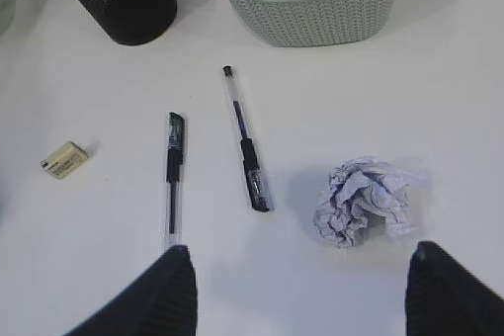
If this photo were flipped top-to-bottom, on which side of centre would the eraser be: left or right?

left

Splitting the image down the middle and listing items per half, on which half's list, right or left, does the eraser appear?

left

